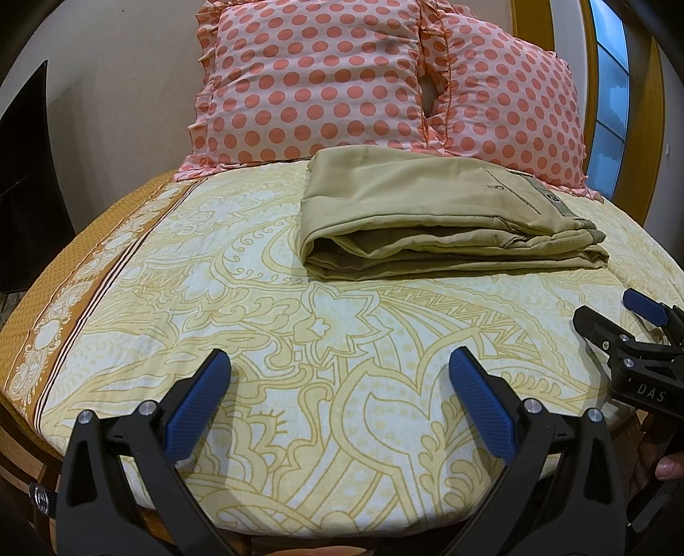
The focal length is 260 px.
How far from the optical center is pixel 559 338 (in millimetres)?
119

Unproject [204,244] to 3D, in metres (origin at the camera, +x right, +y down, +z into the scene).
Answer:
(-0.120, -0.032, 0.207)

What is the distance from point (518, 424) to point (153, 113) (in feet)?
2.629

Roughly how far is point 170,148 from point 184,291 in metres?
0.578

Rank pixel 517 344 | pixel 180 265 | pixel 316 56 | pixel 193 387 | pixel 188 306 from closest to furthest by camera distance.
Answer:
pixel 193 387 < pixel 517 344 < pixel 188 306 < pixel 180 265 < pixel 316 56

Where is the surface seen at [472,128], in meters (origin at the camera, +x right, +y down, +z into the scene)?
(0.253, -0.294, 0.397)

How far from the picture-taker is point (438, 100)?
44.0 centimetres

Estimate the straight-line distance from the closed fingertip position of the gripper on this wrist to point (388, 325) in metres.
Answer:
0.028

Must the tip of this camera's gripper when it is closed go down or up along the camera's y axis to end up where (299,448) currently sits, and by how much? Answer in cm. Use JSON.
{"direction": "down", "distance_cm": 3.0}

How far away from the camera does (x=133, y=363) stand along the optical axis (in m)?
0.108

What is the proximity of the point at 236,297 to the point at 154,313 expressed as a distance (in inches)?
2.38

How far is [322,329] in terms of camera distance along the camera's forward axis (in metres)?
0.134

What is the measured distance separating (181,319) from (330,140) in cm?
37.9

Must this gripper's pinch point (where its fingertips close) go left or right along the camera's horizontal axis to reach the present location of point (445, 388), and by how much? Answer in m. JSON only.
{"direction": "right", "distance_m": 0.047}

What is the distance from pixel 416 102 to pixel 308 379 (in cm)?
50.2

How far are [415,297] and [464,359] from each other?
0.204 ft

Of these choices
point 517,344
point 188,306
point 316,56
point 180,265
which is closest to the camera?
point 517,344

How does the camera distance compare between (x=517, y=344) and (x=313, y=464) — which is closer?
(x=313, y=464)

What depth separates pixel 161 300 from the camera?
150 mm

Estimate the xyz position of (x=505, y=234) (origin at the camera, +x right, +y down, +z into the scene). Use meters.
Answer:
(0.116, -0.033, 0.158)

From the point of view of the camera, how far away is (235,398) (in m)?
0.102

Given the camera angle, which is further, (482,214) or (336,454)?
(482,214)

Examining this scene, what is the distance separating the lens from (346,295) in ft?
0.506

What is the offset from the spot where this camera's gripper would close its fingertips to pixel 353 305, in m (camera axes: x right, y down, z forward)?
(0.007, -0.021, 0.018)

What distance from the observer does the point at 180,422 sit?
62 millimetres

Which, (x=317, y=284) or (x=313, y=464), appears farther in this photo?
(x=317, y=284)

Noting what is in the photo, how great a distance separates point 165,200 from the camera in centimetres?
32.2
